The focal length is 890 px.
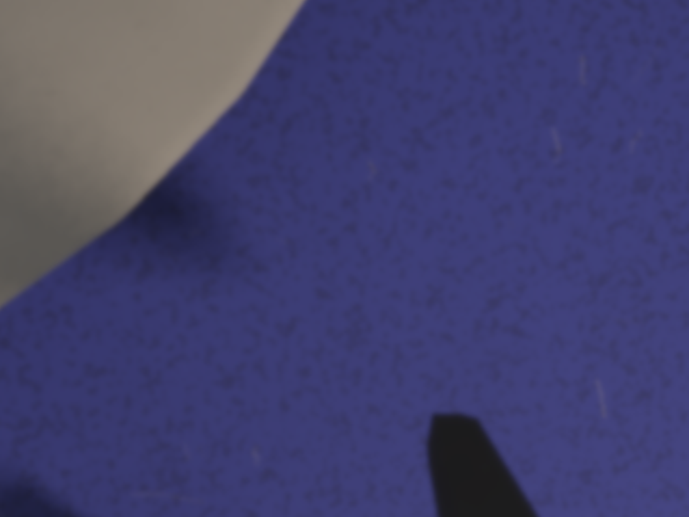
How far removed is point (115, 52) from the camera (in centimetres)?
12.1

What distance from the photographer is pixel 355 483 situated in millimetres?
151

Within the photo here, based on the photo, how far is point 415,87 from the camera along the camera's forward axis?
5.85 inches

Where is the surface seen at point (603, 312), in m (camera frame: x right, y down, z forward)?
(0.045, 0.010, 0.159)

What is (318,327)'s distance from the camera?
148 millimetres

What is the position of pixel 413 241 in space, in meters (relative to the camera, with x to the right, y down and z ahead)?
(0.011, -0.003, 0.150)

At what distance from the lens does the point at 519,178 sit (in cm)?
15.4

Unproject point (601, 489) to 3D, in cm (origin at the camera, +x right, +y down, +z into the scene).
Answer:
(4.6, 4.2, 16.2)

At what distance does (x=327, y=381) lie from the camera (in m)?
0.15

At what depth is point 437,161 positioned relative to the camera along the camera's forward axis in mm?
150

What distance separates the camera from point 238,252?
14.4 centimetres

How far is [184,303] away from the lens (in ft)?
0.47

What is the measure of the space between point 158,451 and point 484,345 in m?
0.06
